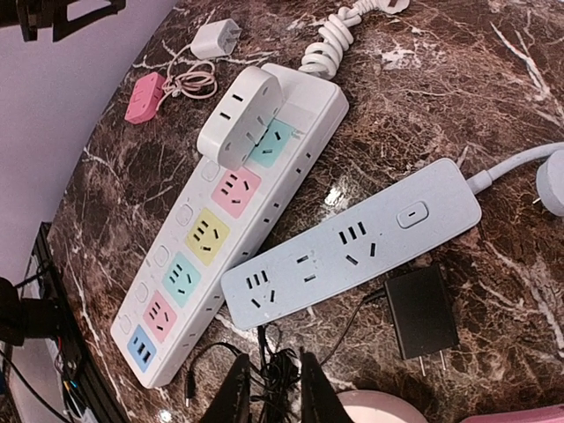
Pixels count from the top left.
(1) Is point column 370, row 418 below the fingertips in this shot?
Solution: Yes.
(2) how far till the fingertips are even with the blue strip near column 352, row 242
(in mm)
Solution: Approximately 85 mm.
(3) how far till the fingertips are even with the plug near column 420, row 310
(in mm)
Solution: Approximately 47 mm.
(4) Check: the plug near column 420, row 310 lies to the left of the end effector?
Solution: no
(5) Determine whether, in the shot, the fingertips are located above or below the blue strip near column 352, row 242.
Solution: In the shot, the fingertips are below the blue strip near column 352, row 242.
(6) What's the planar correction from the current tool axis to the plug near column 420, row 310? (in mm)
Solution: To line the gripper up with the plug near column 420, row 310 in its own frame, it should move 80 mm right and 25 mm down.
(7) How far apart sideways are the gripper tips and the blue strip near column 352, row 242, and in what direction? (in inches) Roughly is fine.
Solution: Roughly 2 in right for the blue strip near column 352, row 242.
